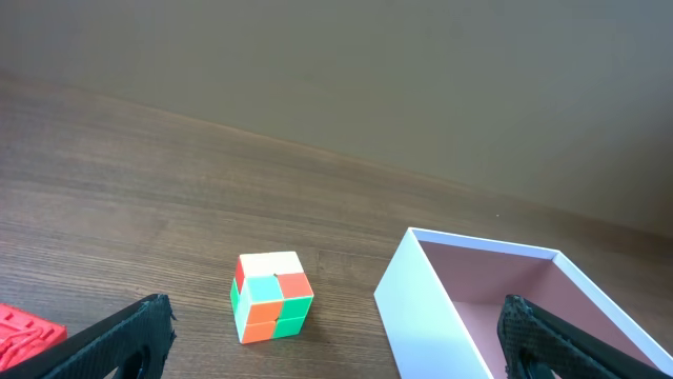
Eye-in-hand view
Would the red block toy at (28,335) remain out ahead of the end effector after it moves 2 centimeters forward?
Yes.
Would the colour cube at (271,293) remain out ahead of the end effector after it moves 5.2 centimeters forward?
Yes.
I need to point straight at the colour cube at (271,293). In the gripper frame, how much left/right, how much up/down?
Go 4.8 centimeters to the left and 10.7 centimeters down.
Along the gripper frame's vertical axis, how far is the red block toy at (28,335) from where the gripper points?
You'd move 6.1 centimeters down.
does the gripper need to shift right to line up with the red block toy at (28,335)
No.
